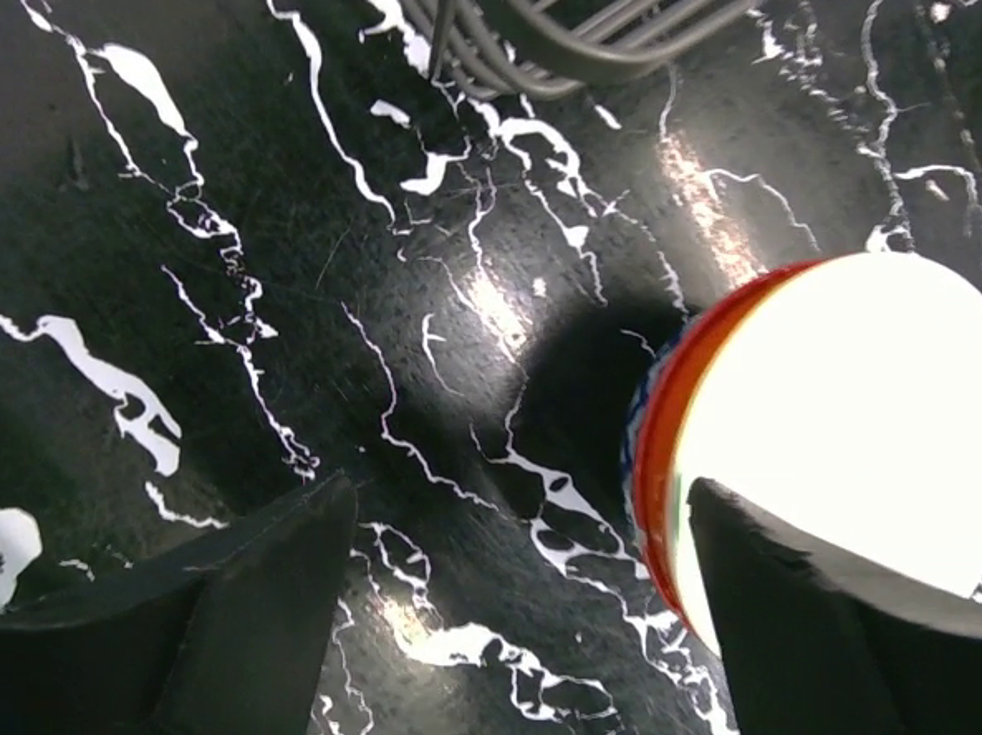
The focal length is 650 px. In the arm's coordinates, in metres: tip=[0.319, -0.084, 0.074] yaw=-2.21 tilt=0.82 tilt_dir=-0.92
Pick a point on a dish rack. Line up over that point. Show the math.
Dish rack: at (535, 48)
Going straight down, the gripper lands at: (470, 445)
Error right in the image ≈ -0.014 m (as if seen from straight overhead; perspective puts the point's pixel right of the landing spot)
Error up in the image ≈ 0.074 m
Image right, in the arm's axes = (cos(yaw), sin(yaw)) = (cos(-2.21), sin(-2.21)) = (-0.597, -0.803)
Image up, in the arm's axes = (-sin(yaw), cos(yaw)) = (0.803, -0.597)
Move = error right × image right + error up × image up = -0.014 × (-0.597, -0.803) + 0.074 × (0.803, -0.597) = (0.068, -0.033) m
Goal = tip + move = (0.319, -0.084) + (0.068, -0.033) = (0.387, -0.117) m
Length of the move = √(0.068² + (-0.033)²) = 0.076 m
Lined up to begin with (within 0.02 m)? 0.076 ≥ 0.02, so no
